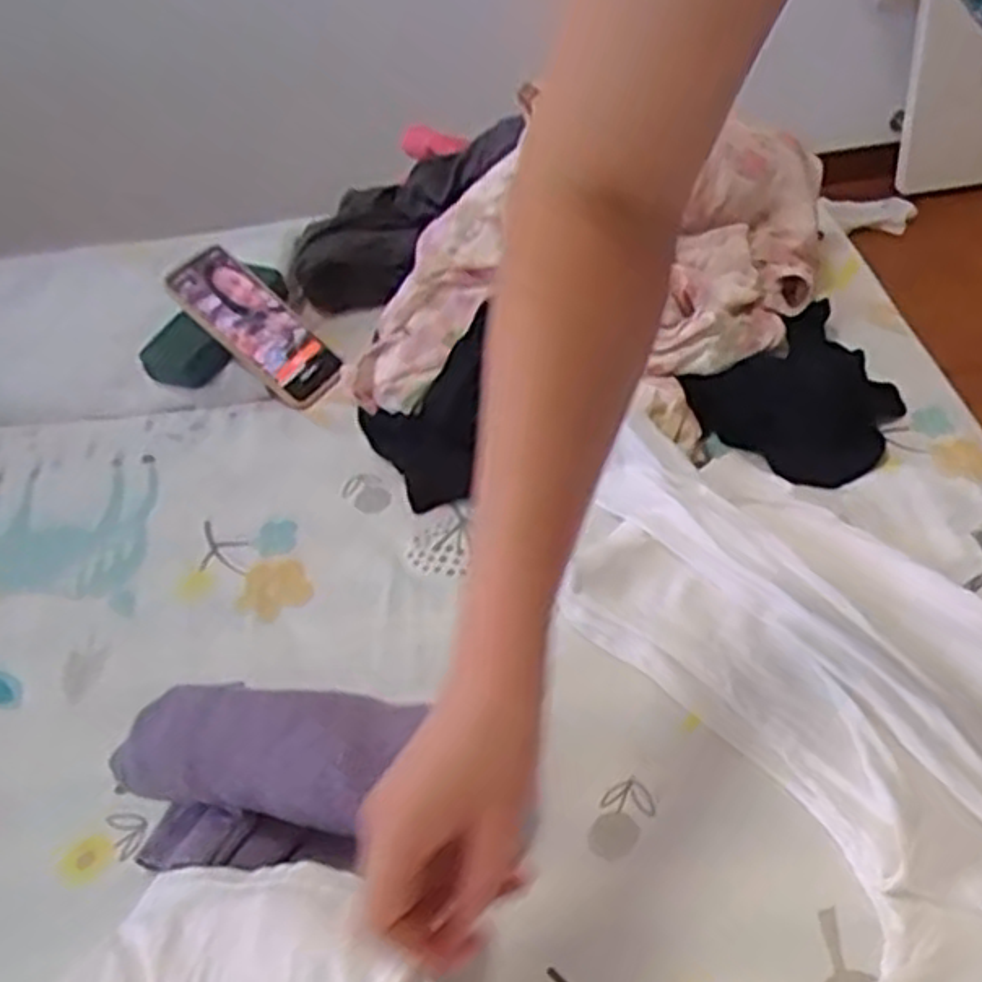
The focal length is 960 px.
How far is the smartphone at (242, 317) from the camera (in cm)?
91.3
